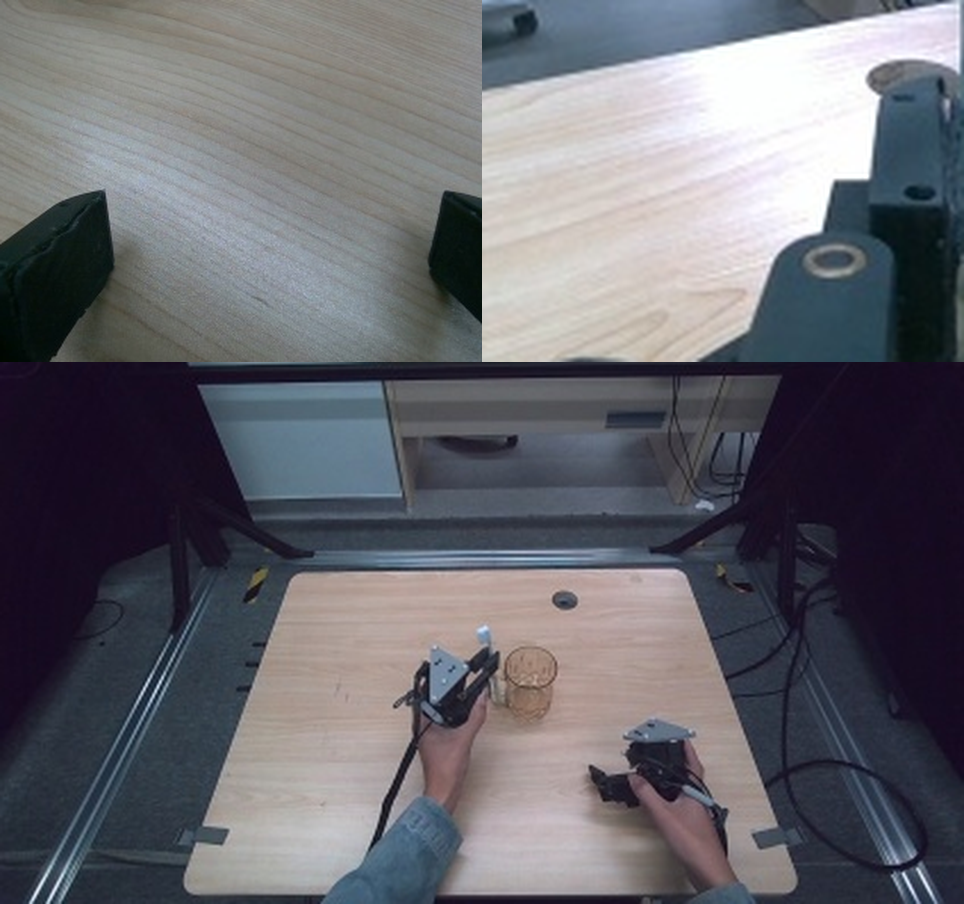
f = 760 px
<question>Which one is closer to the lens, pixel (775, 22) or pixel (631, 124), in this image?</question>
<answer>Pixel (631, 124)</answer>
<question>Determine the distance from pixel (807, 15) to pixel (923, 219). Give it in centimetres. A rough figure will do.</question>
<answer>About 198 centimetres</answer>
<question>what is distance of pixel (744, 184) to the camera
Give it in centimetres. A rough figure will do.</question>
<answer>About 32 centimetres</answer>
